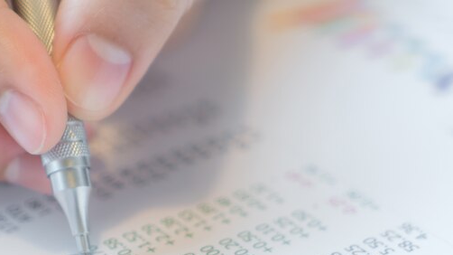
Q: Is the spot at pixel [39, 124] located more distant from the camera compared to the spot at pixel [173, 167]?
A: No
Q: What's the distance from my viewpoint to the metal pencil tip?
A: Around 10.2 inches
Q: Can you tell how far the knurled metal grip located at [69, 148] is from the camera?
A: Around 10.2 inches
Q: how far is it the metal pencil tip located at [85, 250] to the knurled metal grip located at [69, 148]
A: Around 0.8 inches
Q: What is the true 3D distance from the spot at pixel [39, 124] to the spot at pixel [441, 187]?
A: Around 3.5 inches
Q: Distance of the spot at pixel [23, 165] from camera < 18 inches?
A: Yes
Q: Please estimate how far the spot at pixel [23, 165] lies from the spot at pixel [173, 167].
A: Around 1.4 inches
